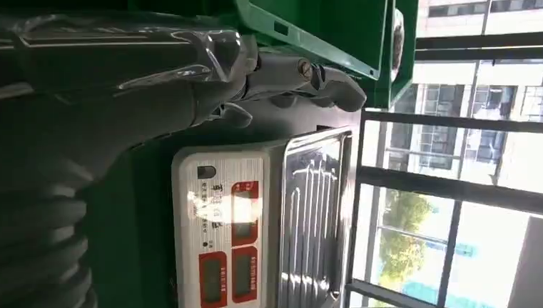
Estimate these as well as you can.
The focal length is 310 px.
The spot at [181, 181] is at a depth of 280 millimeters.
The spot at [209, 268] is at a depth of 307 millimeters.
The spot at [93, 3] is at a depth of 227 millimeters.
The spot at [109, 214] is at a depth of 258 millimeters.
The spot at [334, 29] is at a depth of 520 millimeters.
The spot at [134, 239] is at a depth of 280 millimeters.
